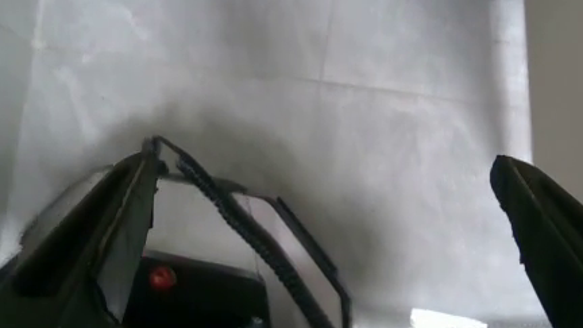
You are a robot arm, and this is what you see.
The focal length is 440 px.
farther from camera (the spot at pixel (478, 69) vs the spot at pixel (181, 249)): the spot at pixel (478, 69)
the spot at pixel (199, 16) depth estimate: 82.7 cm
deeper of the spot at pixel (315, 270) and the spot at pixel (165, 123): the spot at pixel (165, 123)
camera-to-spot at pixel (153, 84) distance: 82.9 cm
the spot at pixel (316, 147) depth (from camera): 77.4 cm
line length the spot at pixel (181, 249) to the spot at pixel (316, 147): 32.6 cm
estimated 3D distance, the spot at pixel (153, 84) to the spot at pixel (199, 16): 15.2 cm
